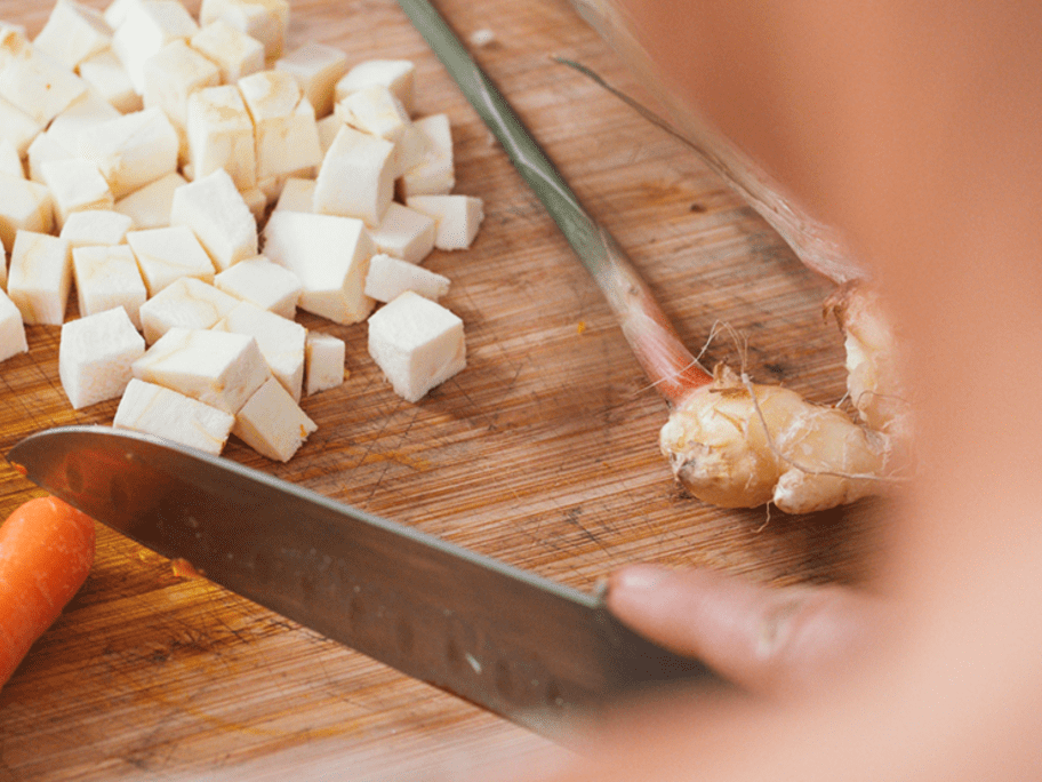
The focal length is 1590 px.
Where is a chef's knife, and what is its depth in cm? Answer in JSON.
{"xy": [357, 579], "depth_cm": 38.6}
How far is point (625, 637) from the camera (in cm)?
34.8
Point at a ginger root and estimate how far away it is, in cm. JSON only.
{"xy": [769, 448], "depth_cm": 41.9}
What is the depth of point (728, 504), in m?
0.433
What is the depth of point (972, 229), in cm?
23.5
